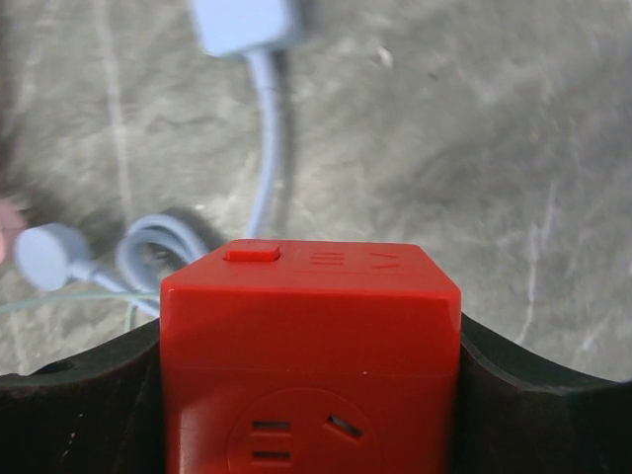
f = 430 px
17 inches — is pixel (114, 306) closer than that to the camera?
yes
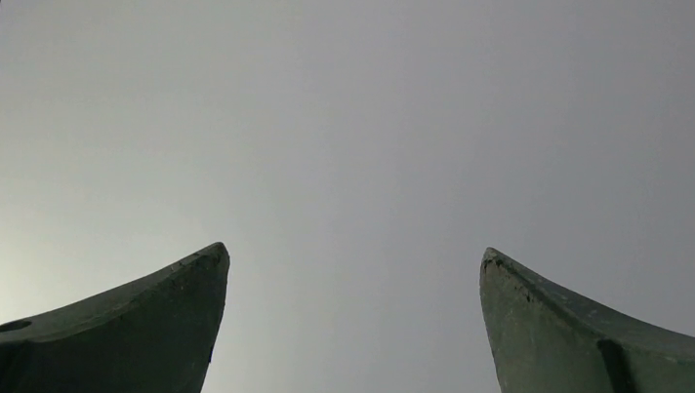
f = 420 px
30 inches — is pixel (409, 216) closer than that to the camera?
yes
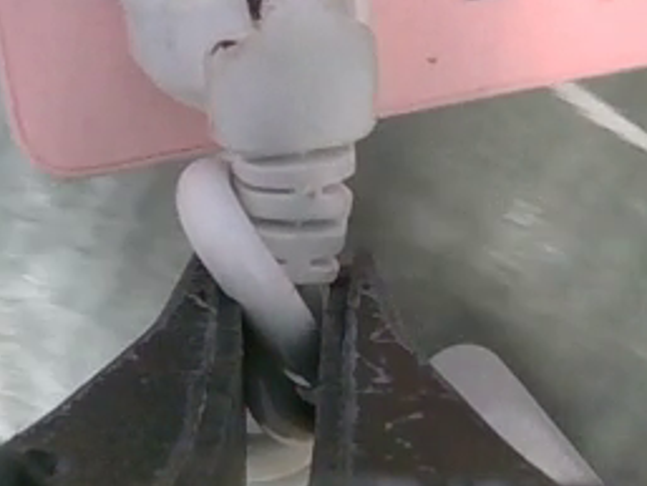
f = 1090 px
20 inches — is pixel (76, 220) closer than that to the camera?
yes
